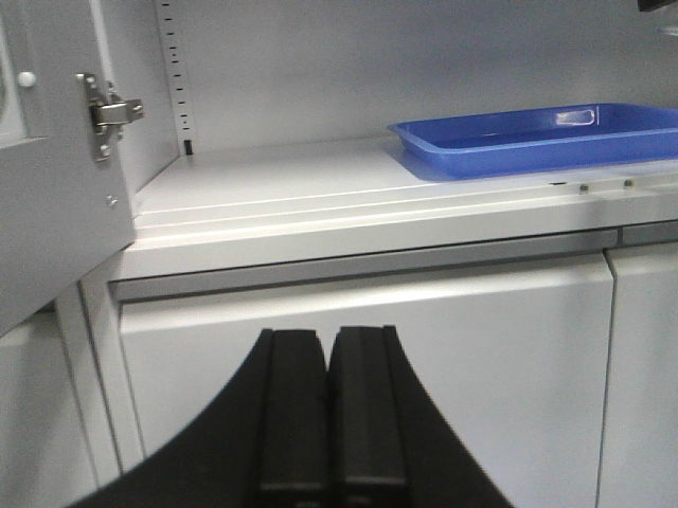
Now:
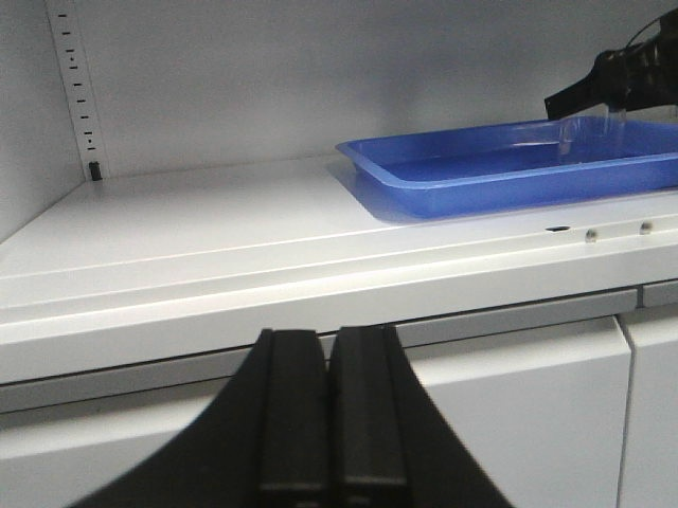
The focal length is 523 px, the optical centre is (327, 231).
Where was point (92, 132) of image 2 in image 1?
[187, 115]
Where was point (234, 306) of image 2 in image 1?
[311, 228]
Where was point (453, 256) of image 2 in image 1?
[473, 201]
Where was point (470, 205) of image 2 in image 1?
[492, 168]
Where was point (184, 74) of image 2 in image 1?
[262, 67]
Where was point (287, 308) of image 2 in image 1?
[348, 232]
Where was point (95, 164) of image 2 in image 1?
[189, 141]
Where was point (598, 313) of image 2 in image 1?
[585, 247]
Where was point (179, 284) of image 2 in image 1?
[272, 214]
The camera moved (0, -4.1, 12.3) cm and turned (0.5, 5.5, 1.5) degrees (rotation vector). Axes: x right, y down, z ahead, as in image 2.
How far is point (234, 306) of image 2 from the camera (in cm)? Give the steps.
Same point in image 1: (311, 228)
Lens distortion: small
Without the rotation = (311, 228) rotated by (-0.5, -5.5, -1.5) degrees = (260, 234)
Disparity in y = 234 - 306 = -72 px
Pixels from centre = 234 - 231 = 3 px
Depth = (focal length · move down - pixels from centre · move ahead) / disparity = (523 · (-4.1) - 3 · 12.3) / (-72) = (-2144.3 - 36.9) / (-72) = -2181.2 / (-72) = 30.3 cm
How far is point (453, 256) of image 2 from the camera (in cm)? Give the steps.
Same point in image 1: (473, 201)
Lens distortion: small
Without the rotation = (473, 201) rotated by (-0.5, -5.5, -1.5) degrees = (419, 203)
Disparity in y = 203 - 256 = -53 px
Pixels from centre = 203 - 231 = -28 px
Depth = (focal length · move down - pixels from centre · move ahead) / disparity = (523 · (-4.1) - (-28) · 12.3) / (-53) = (-2144.3 - (-344.4)) / (-53) = -1799.9 / (-53) = 34.0 cm
